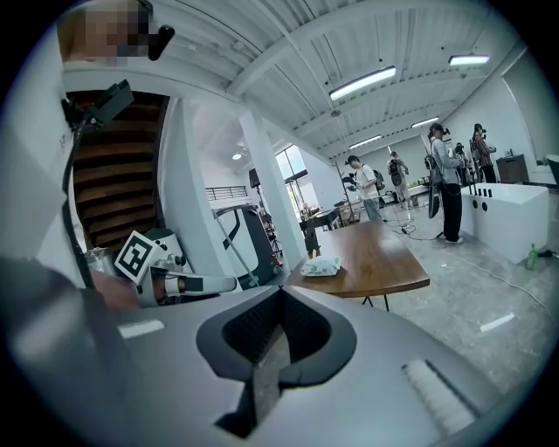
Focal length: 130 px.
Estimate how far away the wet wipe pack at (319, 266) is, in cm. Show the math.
Actual span ≈ 17.2 cm
Edge pixels: (303, 266), (341, 266)
Span in the image = 341 - 303 = 38 px
Distance = focal length × actual span / span in the image = 130 × 17.2 / 38 = 58.8 cm
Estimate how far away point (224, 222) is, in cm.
142.9
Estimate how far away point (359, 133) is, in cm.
336.3
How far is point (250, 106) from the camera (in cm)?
149.4
